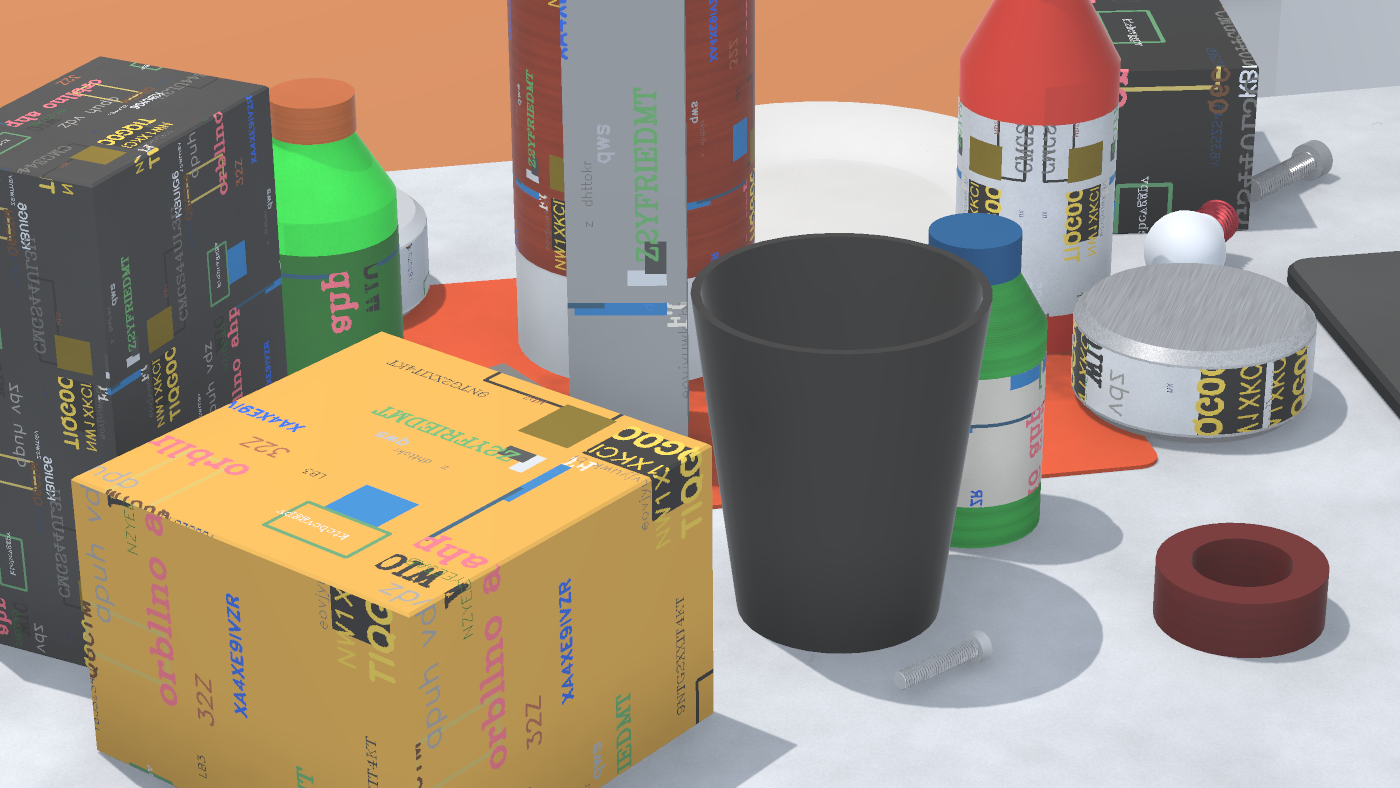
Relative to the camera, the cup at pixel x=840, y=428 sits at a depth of 1005 millimeters.
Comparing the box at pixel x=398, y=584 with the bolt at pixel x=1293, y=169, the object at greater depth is the bolt.
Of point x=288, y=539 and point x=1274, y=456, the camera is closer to point x=288, y=539.
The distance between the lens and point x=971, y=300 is 1045 millimeters.
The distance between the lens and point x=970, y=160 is 1228 millimeters.
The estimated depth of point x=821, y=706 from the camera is 1021 millimeters.
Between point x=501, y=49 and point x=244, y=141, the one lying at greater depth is point x=501, y=49.
